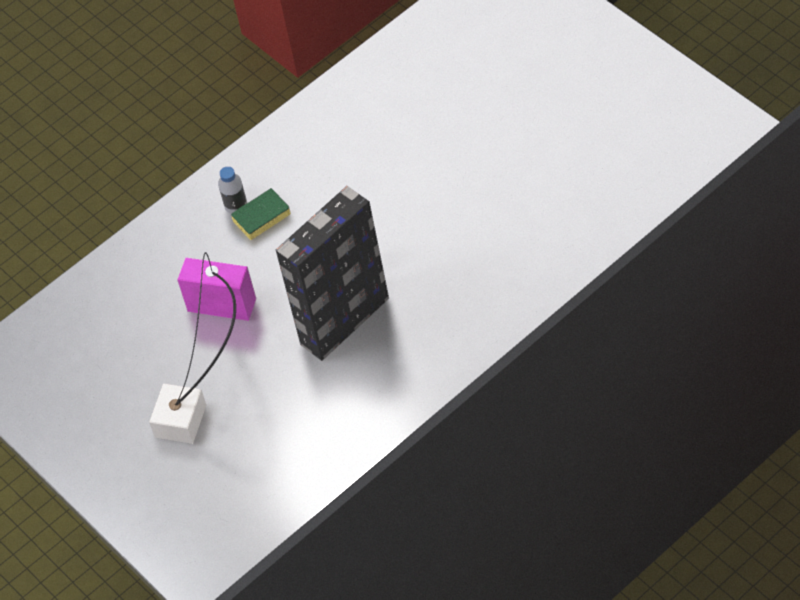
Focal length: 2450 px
How far does the sponge near x=261, y=213 lie from the point of view of this shot? Reply in plain English.
Roughly 4.80m.
Less than 3m between the lens and the spot at pixel x=669, y=424?
No.
Estimate depth: the spot at pixel x=184, y=391. Reply in plain English.
About 4.54m from the camera.
Work out how far the bottle near x=231, y=189 is from the camera's viewpoint. Reply in plain English.
I'd estimate 4.77m.
Find the depth of the box near x=333, y=272. Reply in plain English.
It's 4.46m away.
Which of these two is further from the camera: the spot at pixel x=309, y=365, the spot at pixel x=197, y=165? Reply in plain English.
The farther one is the spot at pixel x=197, y=165.
I'd like to know the distance between the box near x=333, y=272 and the sponge near x=261, y=213. Reply in plain English.
Straight line: 0.38m.
